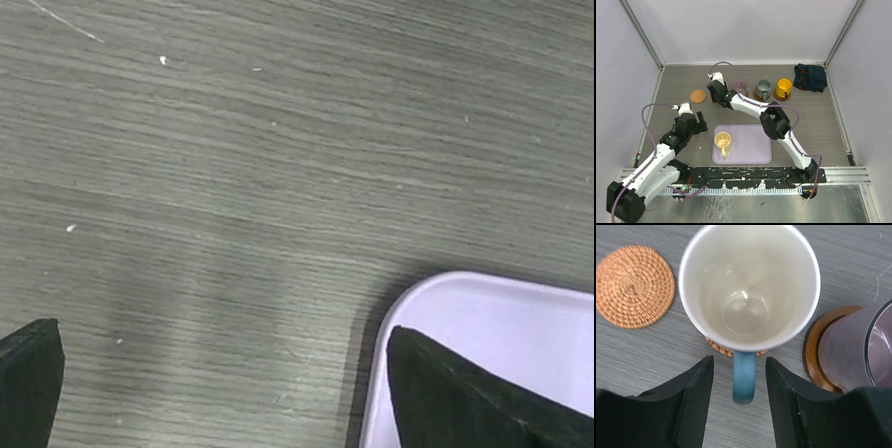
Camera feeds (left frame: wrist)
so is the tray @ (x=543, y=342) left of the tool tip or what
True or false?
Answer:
false
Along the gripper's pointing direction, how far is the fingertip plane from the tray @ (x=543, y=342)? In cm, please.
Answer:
Roughly 5.8 centimeters.
